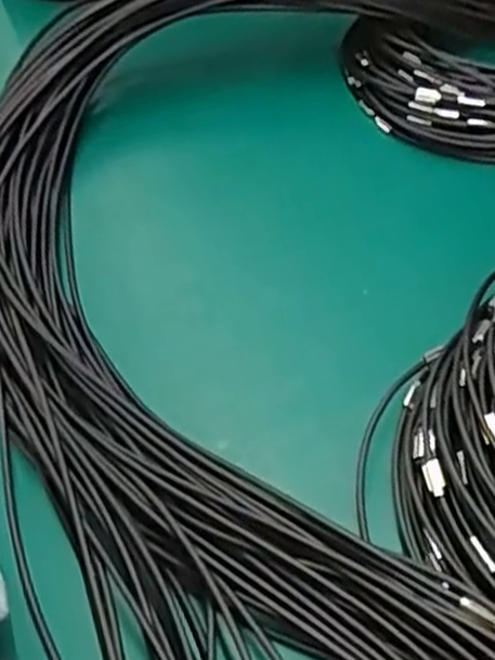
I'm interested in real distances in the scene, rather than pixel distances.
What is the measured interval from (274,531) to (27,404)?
0.482 ft

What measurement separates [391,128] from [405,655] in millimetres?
353

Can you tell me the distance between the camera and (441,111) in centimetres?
53.5

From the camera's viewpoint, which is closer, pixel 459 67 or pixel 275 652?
pixel 275 652

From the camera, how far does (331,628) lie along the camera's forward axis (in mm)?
345

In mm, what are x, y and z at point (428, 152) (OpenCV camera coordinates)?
(122, -119, 553)

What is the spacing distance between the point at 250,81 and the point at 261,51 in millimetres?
23

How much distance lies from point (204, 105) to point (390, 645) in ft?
1.350

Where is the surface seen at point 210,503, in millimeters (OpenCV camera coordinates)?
(-15, 76, 371)

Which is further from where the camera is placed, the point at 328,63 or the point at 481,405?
the point at 328,63

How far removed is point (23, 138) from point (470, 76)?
295 mm

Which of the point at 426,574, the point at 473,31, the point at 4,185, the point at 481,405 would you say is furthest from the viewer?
the point at 473,31

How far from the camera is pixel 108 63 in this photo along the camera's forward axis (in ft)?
1.917

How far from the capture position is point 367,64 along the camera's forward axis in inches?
22.66

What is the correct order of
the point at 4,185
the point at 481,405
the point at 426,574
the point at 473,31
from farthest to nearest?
the point at 473,31 → the point at 4,185 → the point at 481,405 → the point at 426,574

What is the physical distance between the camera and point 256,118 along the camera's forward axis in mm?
605

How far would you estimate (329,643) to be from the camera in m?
0.346

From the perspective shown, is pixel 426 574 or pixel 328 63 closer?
pixel 426 574

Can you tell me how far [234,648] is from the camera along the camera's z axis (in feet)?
1.184

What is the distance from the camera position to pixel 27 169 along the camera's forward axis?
550 mm

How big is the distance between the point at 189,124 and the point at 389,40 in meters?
0.153

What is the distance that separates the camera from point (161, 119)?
0.610 m

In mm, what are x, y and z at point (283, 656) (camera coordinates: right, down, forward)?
(16, 139, 354)
